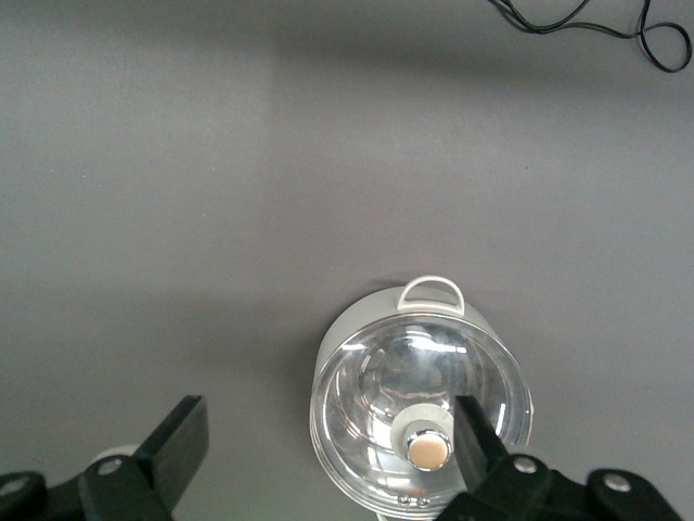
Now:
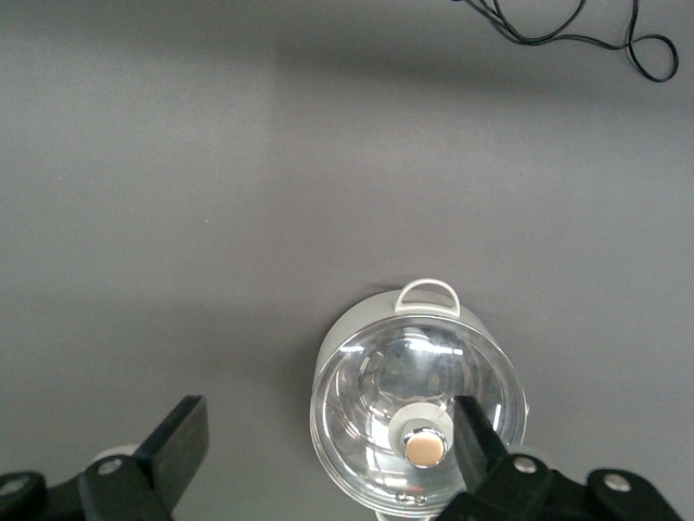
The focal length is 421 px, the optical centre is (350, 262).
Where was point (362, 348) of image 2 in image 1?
[364, 347]
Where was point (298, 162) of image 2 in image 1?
[298, 155]
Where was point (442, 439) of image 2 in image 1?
[446, 441]
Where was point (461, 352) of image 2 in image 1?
[465, 350]
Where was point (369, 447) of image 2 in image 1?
[370, 447]
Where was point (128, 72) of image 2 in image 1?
[121, 61]
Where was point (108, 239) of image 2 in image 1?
[103, 234]
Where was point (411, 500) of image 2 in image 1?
[413, 502]
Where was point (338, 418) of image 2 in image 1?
[339, 418]
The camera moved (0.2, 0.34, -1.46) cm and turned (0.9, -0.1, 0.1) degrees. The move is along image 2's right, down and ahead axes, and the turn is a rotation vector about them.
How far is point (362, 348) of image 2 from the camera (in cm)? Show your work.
Match in image 1: (364, 347)
Lens distortion: small
Without the rotation = (364, 347) rotated by (-0.9, 0.1, -0.1) degrees = (365, 354)
Disparity in y = 354 - 348 = 6 px, too small to triangulate
Depth by eye ≈ 53.5 cm
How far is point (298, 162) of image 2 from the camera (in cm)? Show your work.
Match in image 1: (298, 155)
Lens distortion: small
Without the rotation = (298, 155) rotated by (-0.9, 0.1, -0.1) degrees = (299, 162)
Disparity in x = 299 - 298 = 1 px, too small to triangulate
Depth by eye ≈ 55.7 cm
